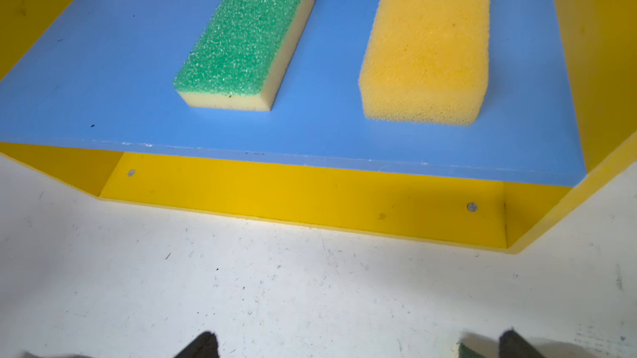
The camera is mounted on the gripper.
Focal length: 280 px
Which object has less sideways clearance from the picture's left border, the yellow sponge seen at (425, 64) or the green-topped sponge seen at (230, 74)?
the green-topped sponge
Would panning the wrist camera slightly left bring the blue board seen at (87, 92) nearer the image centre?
yes
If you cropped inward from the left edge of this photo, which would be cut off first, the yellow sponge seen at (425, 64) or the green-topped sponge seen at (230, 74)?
the green-topped sponge
